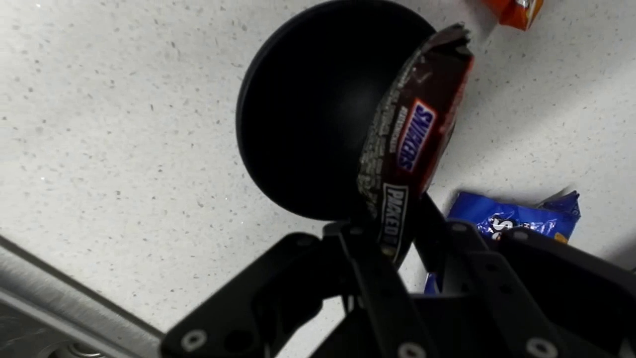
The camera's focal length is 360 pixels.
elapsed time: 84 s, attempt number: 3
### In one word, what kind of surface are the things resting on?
Countertop

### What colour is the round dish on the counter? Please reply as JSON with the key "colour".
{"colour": "black"}

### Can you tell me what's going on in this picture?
A dark gripper is holding a brown Snickers packet over a round black bowl on a pale speckled counter. A blue packet lies nearby, and part of an orange one shows at the top edge. A metal edge runs across the lower left corner.

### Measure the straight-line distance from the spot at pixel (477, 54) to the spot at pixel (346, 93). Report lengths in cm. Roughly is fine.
10 cm

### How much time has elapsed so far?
84 seconds

